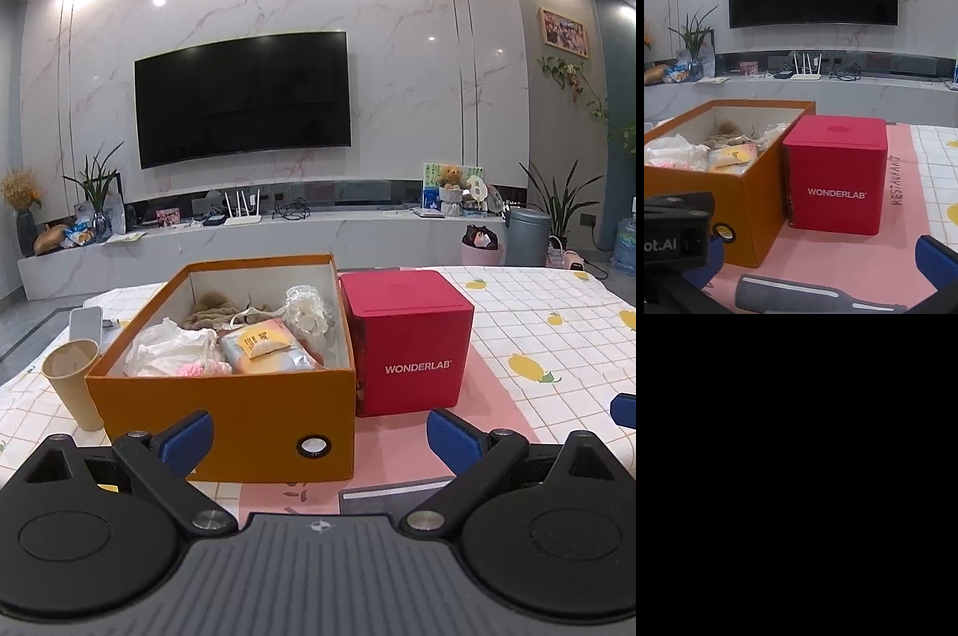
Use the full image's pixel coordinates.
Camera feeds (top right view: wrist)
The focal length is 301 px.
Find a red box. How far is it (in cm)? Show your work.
Position in the image: (840, 184)
Opposite edges: (787, 169), (885, 177)
Size in pixels = √((885 - 787)² + (177 - 169)²) = 98 px
Real size ≈ 10.3 cm
Distance from the camera = focal length × real size / size in pixels = 301 × 10.3 / 98 = 31.6 cm
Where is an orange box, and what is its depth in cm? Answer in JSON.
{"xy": [750, 200], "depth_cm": 26.0}
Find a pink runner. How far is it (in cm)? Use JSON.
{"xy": [845, 264], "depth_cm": 27.5}
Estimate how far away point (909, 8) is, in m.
1.746
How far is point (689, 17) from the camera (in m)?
2.057
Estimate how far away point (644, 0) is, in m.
2.067
